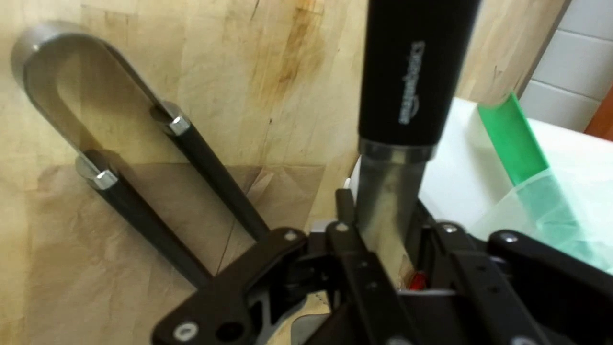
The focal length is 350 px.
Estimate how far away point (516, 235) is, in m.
0.12
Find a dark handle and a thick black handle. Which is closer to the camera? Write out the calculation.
Dark handle: pixel (190, 143), depth ≈ 18.8 cm
Thick black handle: pixel (418, 29), depth ≈ 9.6 cm
Compare the depths: 9.6 < 18.8
Closer: thick black handle
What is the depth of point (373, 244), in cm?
14.2
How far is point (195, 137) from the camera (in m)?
0.19
